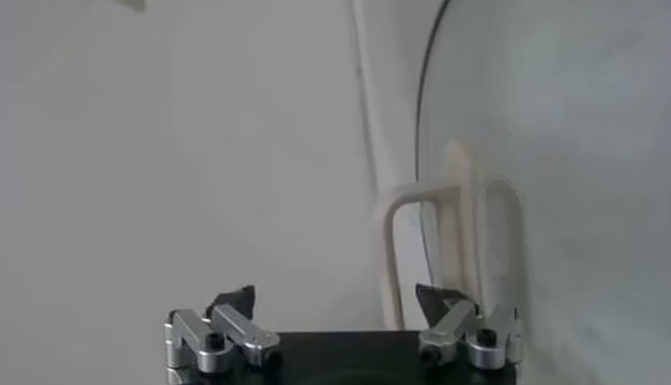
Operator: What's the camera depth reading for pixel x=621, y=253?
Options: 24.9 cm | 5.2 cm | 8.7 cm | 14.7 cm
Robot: 14.7 cm
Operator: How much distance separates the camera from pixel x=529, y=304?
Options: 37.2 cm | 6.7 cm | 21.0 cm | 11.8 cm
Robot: 21.0 cm
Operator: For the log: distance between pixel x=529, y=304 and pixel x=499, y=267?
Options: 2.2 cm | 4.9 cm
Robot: 4.9 cm
